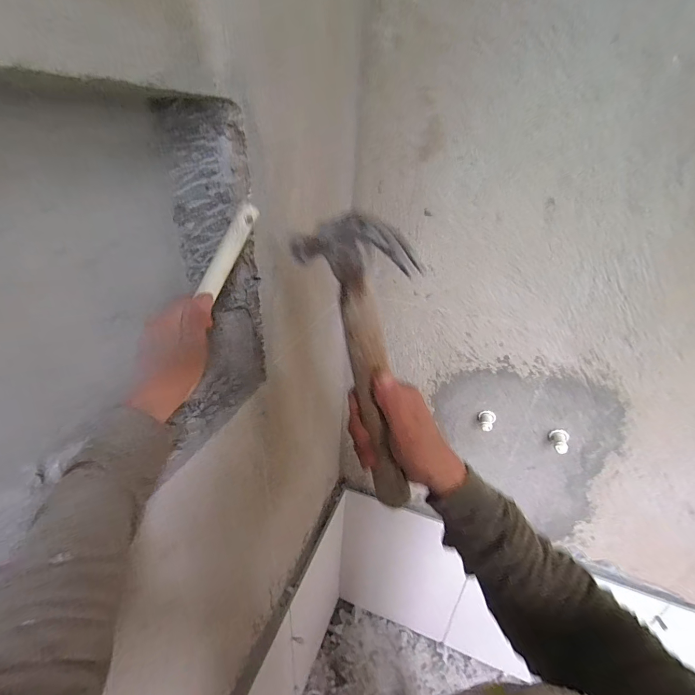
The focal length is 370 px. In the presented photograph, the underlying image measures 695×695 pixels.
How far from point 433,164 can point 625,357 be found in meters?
0.480

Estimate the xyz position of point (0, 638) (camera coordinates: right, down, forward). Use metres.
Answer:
(-0.191, 0.160, 0.203)

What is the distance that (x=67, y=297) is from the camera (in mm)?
334

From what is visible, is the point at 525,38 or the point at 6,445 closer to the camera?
the point at 6,445

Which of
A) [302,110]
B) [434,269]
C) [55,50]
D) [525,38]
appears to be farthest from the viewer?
[434,269]

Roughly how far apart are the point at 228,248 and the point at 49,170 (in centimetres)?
15.2

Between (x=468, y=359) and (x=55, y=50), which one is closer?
(x=55, y=50)

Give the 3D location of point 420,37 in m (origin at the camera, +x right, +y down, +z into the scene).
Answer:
(0.109, -0.466, 0.555)

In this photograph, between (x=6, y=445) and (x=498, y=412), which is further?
(x=498, y=412)

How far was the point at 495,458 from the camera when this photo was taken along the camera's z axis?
0.848 m

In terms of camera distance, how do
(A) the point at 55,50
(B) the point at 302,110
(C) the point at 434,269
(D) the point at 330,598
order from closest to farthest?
(A) the point at 55,50
(B) the point at 302,110
(C) the point at 434,269
(D) the point at 330,598

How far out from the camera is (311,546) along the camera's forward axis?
91.3cm

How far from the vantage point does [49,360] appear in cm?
33.1

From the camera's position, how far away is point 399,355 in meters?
0.834

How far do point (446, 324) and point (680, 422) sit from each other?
46.2 cm

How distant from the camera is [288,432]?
64.6cm

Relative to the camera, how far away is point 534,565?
335mm

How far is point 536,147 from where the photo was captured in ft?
1.868

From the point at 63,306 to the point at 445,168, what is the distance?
1.882ft

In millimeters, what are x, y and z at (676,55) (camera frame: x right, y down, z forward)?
(429, -381, 482)

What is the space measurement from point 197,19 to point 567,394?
2.563 ft

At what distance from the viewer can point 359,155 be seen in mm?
668

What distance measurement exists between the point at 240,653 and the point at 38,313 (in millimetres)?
691
